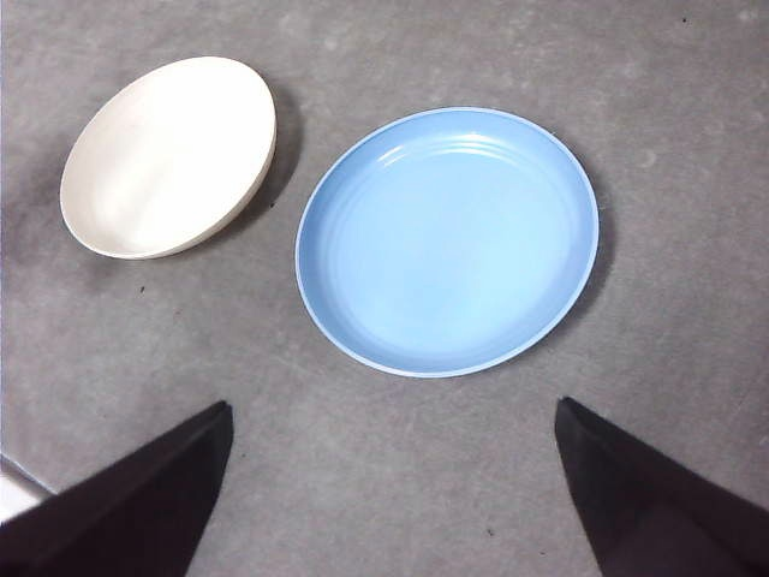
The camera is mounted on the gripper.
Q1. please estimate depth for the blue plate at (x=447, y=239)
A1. 14.7 in.

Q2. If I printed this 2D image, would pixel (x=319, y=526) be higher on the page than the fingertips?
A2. No.

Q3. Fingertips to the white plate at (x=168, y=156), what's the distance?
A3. 17.0 in.

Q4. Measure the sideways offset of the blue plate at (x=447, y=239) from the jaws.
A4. Right by 1.4 in.

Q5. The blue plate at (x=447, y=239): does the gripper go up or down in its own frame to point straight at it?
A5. Down.

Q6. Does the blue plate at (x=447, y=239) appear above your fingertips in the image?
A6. Yes.

